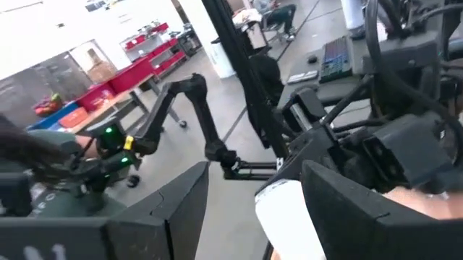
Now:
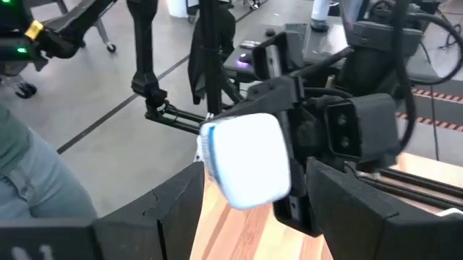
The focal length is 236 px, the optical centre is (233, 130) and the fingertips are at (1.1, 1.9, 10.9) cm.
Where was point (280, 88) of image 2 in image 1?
[311, 141]
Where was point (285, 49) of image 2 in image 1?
[304, 106]
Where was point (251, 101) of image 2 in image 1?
[294, 156]
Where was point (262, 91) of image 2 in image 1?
[300, 145]
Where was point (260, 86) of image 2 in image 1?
[296, 142]
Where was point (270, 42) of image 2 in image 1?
[292, 102]
